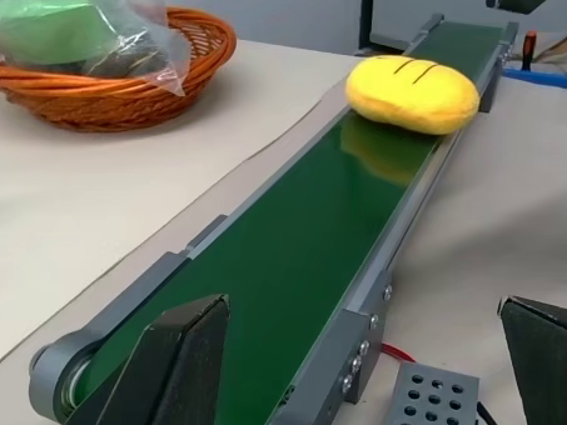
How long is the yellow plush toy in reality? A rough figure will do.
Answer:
0.10 m
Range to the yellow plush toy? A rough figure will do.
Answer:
0.35 m
